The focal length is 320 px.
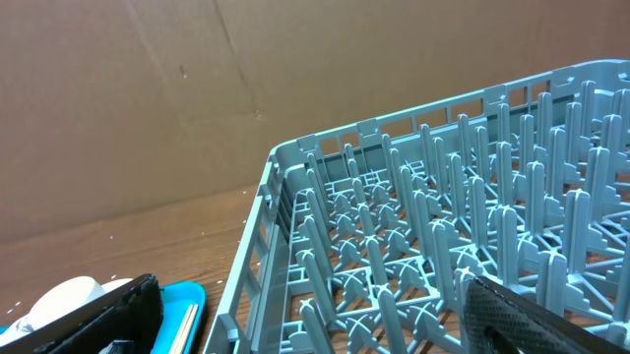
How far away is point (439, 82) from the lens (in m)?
0.558

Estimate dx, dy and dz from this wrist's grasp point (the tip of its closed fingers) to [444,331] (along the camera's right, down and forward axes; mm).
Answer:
(106, 90, 158)

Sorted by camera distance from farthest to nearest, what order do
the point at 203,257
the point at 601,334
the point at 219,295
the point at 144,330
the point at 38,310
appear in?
the point at 203,257
the point at 219,295
the point at 38,310
the point at 601,334
the point at 144,330

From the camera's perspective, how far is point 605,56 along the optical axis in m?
0.531

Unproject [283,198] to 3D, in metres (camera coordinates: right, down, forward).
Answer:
(-0.042, 0.032, 0.461)

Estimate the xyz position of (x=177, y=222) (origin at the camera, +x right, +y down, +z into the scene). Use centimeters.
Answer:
(-25.6, 8.9, 60.6)

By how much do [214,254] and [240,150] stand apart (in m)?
0.229

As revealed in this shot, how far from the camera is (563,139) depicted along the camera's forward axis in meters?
0.337

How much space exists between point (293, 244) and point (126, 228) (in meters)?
0.432

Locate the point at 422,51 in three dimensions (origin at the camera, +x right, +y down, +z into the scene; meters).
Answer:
(0.187, -0.210, 0.537)

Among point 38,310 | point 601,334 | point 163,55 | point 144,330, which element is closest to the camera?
point 144,330

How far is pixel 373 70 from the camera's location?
554 mm

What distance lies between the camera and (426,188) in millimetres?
439

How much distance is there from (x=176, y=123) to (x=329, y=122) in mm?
292

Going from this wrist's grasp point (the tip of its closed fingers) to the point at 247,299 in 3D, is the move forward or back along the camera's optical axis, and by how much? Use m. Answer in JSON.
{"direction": "forward", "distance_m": 0.190}

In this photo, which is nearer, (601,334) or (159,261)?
(601,334)

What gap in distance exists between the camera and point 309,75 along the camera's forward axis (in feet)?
1.842

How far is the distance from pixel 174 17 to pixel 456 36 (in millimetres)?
467

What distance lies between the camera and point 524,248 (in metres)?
0.280

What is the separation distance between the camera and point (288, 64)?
55.5 cm

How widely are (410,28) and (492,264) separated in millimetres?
393

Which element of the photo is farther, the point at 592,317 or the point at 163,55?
the point at 163,55

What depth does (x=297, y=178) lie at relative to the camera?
50.7 centimetres

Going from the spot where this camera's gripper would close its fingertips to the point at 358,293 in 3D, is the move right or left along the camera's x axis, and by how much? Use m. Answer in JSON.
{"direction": "right", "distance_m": 0.046}

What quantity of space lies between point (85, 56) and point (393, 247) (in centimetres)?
60.6

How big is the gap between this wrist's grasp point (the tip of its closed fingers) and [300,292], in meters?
0.275

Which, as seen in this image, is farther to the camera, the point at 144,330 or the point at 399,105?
the point at 399,105
